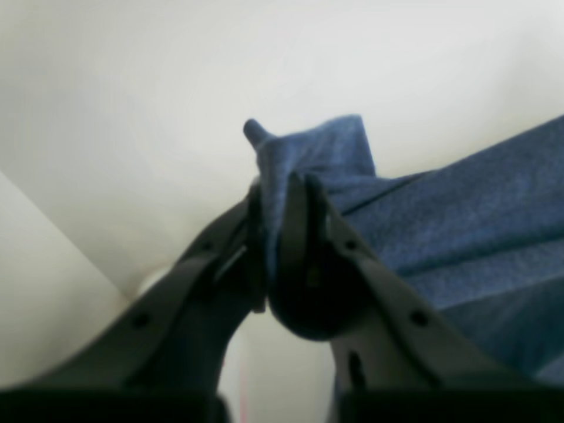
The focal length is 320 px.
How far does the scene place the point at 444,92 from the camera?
538mm

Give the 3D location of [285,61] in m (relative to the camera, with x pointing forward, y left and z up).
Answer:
(0.481, -0.006, 0.225)

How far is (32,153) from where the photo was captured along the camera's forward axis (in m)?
0.550

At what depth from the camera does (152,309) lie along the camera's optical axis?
6.6 centimetres

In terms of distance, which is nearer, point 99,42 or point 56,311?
point 99,42

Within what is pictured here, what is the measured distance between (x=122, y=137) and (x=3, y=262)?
30.4 centimetres

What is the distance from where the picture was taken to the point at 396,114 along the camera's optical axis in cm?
55.5

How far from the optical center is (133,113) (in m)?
0.519

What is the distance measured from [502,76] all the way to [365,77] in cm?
23.8

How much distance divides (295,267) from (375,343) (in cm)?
3.5

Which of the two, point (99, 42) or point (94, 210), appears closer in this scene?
point (99, 42)

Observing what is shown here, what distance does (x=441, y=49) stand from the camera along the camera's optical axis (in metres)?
0.493

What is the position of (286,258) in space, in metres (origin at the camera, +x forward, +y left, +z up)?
(0.096, -0.002, -0.014)

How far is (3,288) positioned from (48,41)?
0.415 meters

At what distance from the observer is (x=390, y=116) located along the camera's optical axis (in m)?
0.558

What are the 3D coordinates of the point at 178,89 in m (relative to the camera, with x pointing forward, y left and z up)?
(0.499, 0.160, 0.190)

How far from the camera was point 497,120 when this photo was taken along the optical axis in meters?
0.581

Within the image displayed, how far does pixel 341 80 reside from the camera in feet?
1.678

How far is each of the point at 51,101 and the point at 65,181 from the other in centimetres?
15.8

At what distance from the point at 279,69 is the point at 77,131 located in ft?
1.143

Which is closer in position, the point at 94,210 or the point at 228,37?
the point at 228,37
